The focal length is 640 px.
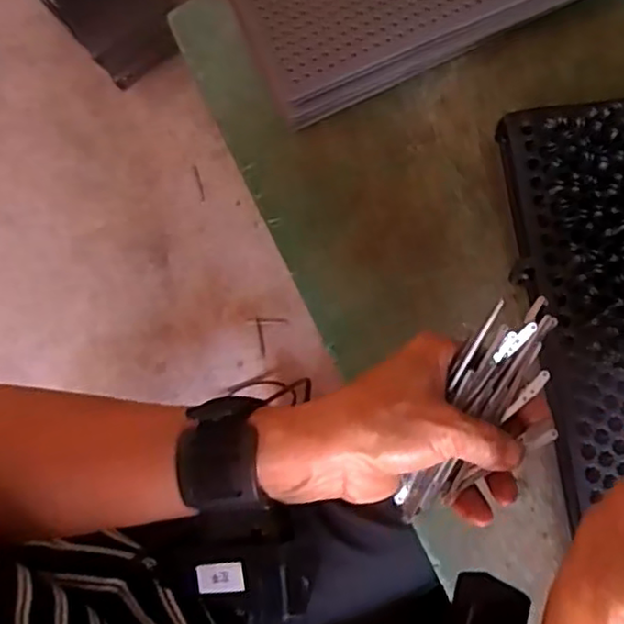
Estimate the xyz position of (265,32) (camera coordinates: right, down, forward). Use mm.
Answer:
(-30, -194, 439)

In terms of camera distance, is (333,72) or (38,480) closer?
(38,480)

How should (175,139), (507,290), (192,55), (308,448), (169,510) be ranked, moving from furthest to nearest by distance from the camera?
(175,139), (192,55), (507,290), (169,510), (308,448)

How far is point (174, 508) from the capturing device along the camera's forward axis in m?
0.331

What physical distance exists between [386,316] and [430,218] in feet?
0.242

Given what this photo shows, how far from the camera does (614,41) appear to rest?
0.423 meters

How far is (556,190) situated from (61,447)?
0.279m

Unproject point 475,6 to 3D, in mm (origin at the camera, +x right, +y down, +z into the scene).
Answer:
(113, -212, 411)

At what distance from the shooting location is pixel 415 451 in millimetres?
291

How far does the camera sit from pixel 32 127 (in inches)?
45.36

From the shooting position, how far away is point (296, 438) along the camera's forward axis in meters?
0.297

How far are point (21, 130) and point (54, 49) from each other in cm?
15.1

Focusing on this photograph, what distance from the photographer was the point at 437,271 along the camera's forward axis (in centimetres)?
42.7

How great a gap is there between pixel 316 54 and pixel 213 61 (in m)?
0.086

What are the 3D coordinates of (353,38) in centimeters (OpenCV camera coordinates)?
(2.9, -18.9, 42.6)

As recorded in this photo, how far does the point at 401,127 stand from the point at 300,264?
122mm

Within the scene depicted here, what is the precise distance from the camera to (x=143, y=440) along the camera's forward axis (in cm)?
31.9

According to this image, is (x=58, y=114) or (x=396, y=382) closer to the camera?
(x=396, y=382)

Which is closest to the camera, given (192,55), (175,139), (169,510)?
(169,510)

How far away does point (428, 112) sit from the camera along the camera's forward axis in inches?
17.39

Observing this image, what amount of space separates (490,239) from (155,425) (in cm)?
23.5

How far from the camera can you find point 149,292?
1065 mm

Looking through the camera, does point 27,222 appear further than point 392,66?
Yes
